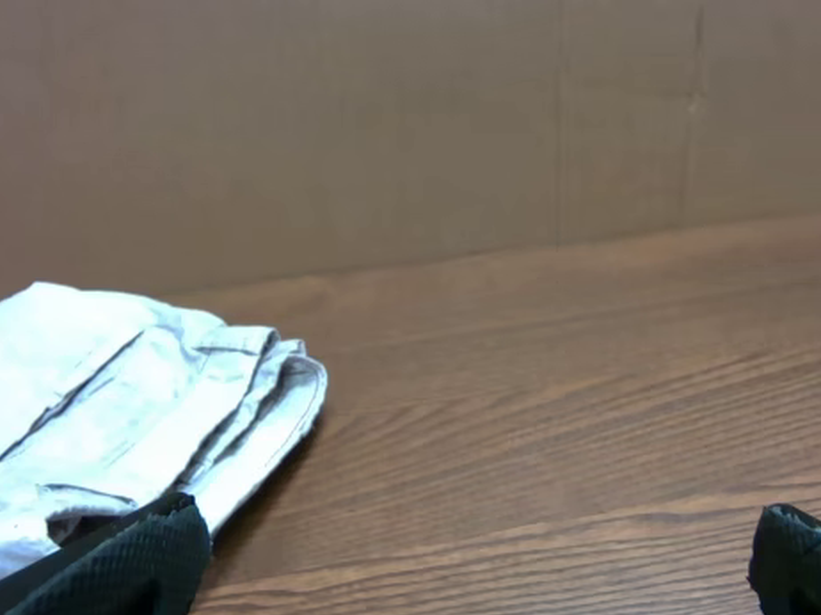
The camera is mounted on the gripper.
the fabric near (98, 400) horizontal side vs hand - left
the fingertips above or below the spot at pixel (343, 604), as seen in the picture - above
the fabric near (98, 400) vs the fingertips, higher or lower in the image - higher
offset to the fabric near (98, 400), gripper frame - left 24.5 cm, down 13.4 cm, forward 23.5 cm
